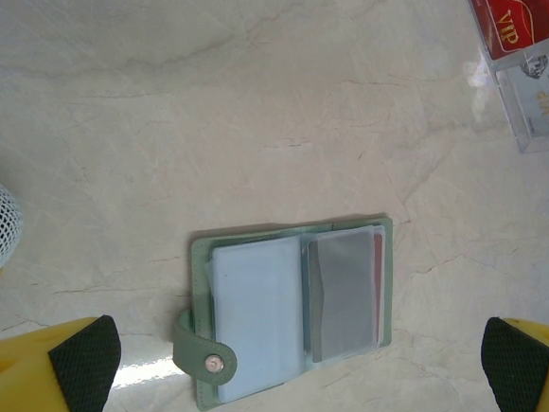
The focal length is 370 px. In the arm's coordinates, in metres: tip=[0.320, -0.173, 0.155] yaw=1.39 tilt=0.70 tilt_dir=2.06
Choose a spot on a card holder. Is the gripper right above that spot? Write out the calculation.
Card holder: at (199, 332)
Going straight down, the gripper lands at: (163, 253)
Error right in the picture ≈ 0.017 m
Error up in the picture ≈ -0.048 m
Picture right, in the arm's axes = (cos(yaw), sin(yaw)) = (cos(1.39), sin(1.39)) = (0.180, 0.984)
Picture up, in the arm's axes = (-sin(yaw), cos(yaw)) = (-0.984, 0.180)
Move = error right × picture right + error up × picture up = 0.017 × (0.180, 0.984) + (-0.048) × (-0.984, 0.180) = (0.050, 0.008) m
New position = tip + move = (0.320, -0.173) + (0.050, 0.008) = (0.370, -0.165) m
Length of the move = √(0.050² + 0.008²) = 0.051 m
Lined up (within 0.02 m)? 0.051 ≥ 0.02, so no
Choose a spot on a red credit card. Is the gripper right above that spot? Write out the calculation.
Red credit card: at (512, 4)
Going straight down, the gripper lands at: (163, 253)
Error right in the picture ≈ 0.287 m
Error up in the picture ≈ 0.193 m
Picture right, in the arm's axes = (cos(yaw), sin(yaw)) = (cos(1.39), sin(1.39)) = (0.180, 0.984)
Picture up, in the arm's axes = (-sin(yaw), cos(yaw)) = (-0.984, 0.180)
Move = error right × picture right + error up × picture up = 0.287 × (0.180, 0.984) + 0.193 × (-0.984, 0.180) = (-0.138, 0.317) m
New position = tip + move = (0.320, -0.173) + (-0.138, 0.317) = (0.182, 0.144) m
Length of the move = √((-0.138)² + 0.317²) = 0.346 m
Lined up (within 0.02 m)? 0.346 ≥ 0.02, so no
